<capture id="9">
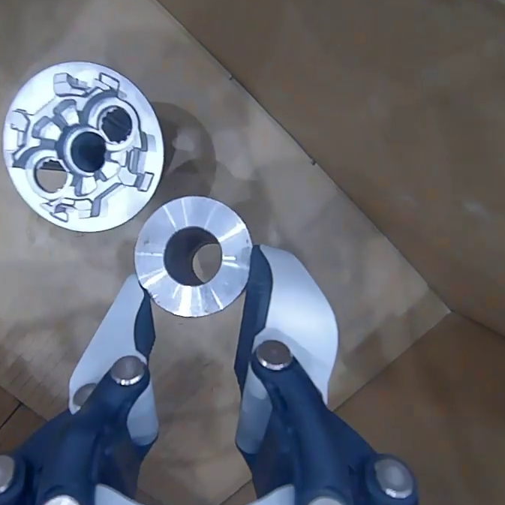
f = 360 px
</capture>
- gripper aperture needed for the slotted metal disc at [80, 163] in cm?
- about 5.7 centimetres
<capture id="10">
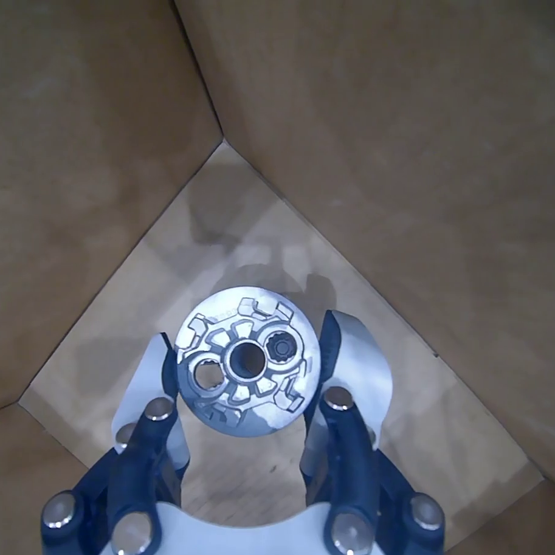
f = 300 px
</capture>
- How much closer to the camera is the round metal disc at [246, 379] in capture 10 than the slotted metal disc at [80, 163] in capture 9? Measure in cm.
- 2.8 centimetres
